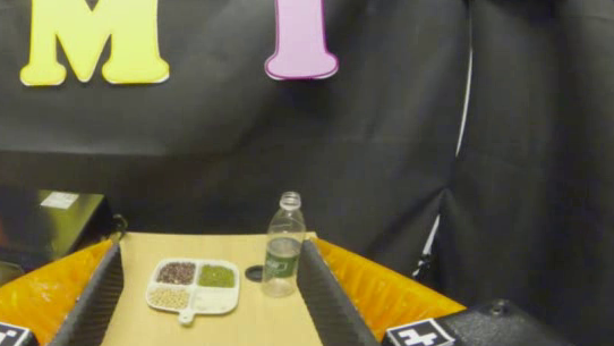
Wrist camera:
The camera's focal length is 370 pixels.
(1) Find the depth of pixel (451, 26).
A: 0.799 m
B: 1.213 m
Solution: A
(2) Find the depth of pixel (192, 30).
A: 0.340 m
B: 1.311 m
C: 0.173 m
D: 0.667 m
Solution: D
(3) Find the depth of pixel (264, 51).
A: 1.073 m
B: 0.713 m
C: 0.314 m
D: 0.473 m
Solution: B
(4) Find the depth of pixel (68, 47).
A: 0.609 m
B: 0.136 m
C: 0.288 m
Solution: A
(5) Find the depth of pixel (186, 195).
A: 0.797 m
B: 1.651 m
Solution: A
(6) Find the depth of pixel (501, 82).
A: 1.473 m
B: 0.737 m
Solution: B
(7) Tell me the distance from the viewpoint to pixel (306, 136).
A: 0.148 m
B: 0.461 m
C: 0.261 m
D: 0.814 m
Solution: D
